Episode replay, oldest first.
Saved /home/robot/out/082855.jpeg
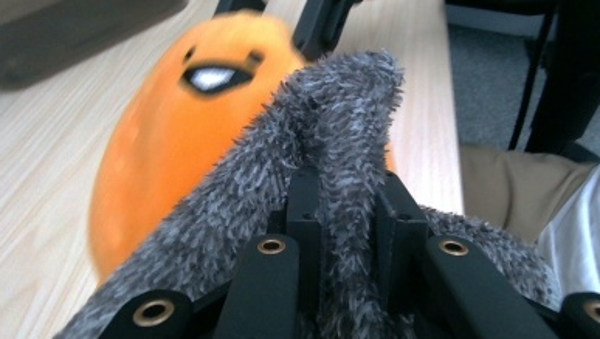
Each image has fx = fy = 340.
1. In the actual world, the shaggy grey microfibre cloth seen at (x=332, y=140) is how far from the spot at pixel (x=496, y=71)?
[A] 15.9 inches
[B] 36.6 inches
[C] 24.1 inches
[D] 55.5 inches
D
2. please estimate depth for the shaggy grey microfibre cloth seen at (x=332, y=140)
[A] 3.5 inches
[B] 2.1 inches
A
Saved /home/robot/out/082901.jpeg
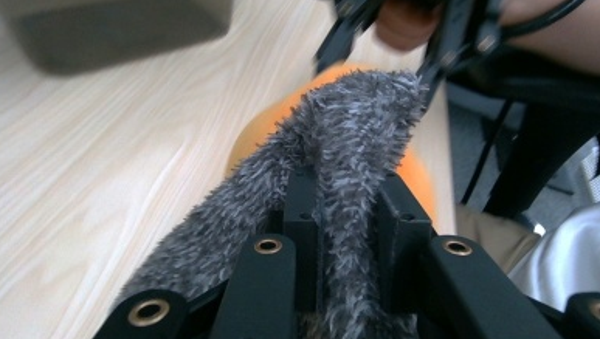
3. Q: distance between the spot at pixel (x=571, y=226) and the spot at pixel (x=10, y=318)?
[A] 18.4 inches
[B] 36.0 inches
A
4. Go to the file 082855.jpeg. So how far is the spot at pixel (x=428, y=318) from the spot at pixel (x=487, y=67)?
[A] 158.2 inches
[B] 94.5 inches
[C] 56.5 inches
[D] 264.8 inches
C
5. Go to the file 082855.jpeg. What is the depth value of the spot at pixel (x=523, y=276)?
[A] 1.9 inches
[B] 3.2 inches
B
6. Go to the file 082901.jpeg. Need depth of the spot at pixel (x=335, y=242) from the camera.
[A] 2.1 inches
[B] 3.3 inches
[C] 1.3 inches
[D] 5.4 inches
B
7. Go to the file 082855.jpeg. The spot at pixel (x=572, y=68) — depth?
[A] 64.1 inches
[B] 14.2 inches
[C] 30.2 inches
B
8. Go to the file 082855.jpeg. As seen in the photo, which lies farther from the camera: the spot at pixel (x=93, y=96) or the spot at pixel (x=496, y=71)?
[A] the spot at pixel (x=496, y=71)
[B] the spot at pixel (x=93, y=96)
A
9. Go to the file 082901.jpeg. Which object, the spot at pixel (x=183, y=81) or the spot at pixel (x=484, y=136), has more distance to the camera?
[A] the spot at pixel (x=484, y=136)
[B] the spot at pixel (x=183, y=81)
A
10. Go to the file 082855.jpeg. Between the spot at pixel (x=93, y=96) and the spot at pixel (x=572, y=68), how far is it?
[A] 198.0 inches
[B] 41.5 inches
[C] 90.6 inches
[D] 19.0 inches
D
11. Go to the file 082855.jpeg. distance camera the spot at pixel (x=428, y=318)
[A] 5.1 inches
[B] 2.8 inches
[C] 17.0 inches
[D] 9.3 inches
B
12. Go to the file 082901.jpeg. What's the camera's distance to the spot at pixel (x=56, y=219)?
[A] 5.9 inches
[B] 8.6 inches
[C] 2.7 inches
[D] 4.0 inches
B
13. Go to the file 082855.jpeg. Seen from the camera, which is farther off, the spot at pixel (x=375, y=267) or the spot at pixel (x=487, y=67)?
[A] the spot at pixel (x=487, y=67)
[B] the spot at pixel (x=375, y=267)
A
